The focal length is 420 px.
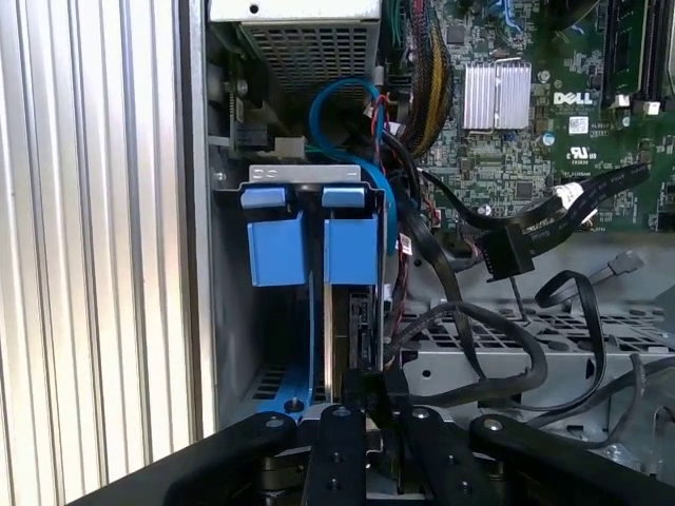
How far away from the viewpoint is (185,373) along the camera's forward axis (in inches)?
13.41

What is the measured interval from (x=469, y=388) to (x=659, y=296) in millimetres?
155

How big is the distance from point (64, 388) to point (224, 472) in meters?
0.334

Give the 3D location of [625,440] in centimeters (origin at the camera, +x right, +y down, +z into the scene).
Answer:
(14.4, 9.2, 20.7)

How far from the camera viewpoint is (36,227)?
0.333m

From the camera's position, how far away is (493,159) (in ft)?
0.955

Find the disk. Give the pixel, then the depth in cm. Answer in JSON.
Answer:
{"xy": [350, 258], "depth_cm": 16.6}

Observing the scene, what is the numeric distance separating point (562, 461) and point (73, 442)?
398mm

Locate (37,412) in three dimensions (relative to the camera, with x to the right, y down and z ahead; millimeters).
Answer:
(-256, 132, 351)

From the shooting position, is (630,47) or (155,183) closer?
(630,47)

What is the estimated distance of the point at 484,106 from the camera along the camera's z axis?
28.1 cm

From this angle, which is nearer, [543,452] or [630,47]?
[543,452]

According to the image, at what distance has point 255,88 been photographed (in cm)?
18.7

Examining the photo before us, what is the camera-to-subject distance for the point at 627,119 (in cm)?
27.8

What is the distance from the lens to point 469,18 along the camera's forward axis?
11.03 inches

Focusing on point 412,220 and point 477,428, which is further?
point 412,220

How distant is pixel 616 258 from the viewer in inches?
11.59

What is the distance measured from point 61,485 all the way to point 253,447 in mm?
374
